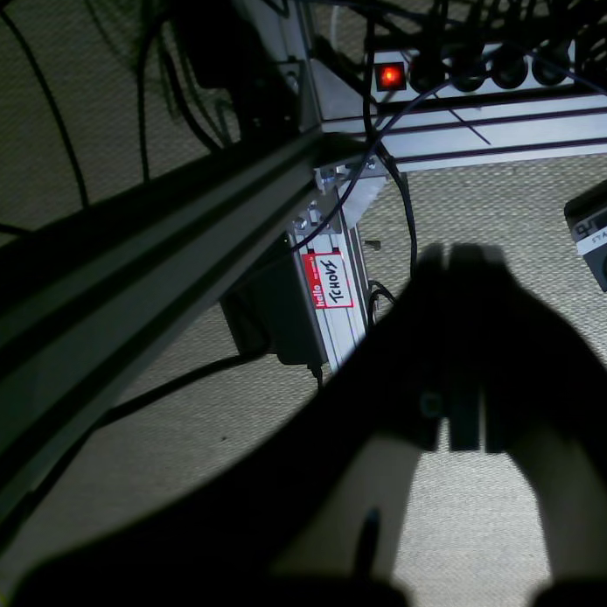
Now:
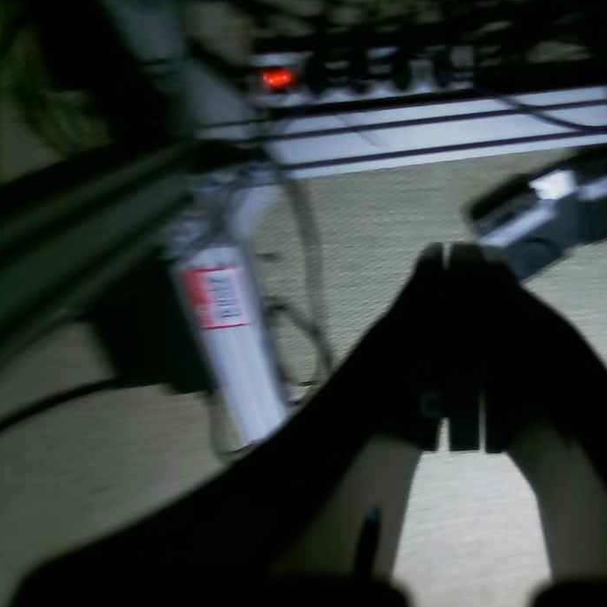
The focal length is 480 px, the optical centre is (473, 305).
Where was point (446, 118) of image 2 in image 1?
[554, 114]
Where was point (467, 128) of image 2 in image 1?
[580, 128]
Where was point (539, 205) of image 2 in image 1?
out of view
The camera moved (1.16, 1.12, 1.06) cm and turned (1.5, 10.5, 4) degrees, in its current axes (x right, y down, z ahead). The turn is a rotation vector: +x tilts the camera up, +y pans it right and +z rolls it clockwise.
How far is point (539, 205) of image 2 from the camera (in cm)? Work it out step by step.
In image 1: out of view, so can't triangulate
Estimated depth ~ 56.9 cm
